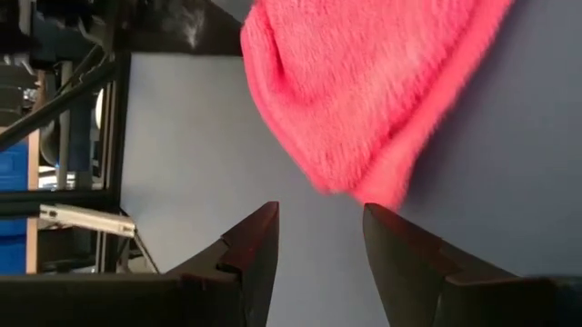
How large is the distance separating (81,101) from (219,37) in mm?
386

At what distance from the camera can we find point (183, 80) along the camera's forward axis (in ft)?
0.960

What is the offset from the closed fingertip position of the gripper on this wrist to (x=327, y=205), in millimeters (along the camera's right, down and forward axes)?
(7, 1, 33)

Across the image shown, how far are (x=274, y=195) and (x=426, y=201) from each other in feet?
0.294

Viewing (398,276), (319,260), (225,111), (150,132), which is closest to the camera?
(398,276)

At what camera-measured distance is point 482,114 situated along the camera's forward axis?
0.093m

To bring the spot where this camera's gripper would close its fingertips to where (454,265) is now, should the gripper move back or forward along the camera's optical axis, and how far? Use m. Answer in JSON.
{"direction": "back", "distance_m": 0.048}

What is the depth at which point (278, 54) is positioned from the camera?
15.2cm

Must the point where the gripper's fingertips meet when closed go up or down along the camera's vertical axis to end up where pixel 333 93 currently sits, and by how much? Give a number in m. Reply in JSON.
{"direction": "up", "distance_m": 0.050}

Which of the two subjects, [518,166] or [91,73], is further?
[91,73]

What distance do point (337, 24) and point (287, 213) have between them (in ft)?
0.317

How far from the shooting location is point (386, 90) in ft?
0.361

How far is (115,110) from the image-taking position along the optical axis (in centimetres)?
47.0

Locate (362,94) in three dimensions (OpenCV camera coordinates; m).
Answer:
(0.028, -0.029, 0.119)

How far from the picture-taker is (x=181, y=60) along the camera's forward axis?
303 millimetres

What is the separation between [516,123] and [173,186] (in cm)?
28.6

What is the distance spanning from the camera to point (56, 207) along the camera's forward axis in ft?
1.499

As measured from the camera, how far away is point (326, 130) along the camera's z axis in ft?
0.433

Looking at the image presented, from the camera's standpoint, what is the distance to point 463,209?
0.095 meters

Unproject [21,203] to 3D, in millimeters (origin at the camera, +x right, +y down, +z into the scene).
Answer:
(-403, 57, 438)

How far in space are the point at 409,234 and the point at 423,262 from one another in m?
0.013

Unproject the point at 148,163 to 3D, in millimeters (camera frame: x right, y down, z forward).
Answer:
(-180, -1, 372)

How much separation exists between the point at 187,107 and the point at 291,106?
0.553 feet

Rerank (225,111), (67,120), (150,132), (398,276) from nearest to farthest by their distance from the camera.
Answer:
(398,276) < (225,111) < (150,132) < (67,120)

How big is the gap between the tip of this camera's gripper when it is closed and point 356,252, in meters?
0.032

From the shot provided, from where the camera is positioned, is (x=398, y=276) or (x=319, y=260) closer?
(x=398, y=276)
